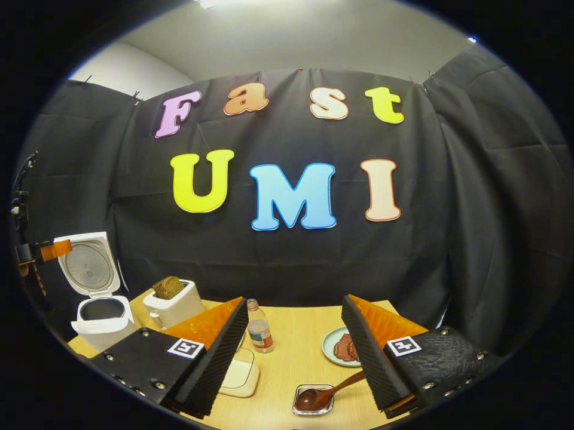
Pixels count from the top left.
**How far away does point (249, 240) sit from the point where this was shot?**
roughly 79.9 centimetres

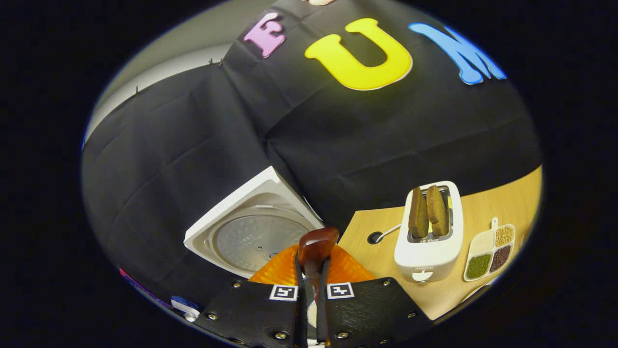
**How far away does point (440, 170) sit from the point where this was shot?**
roughly 39.1 centimetres

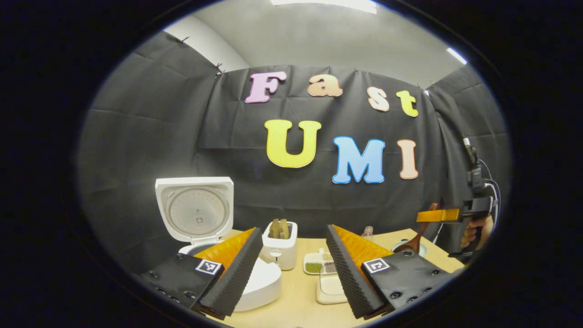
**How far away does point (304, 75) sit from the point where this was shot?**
roughly 88.9 centimetres

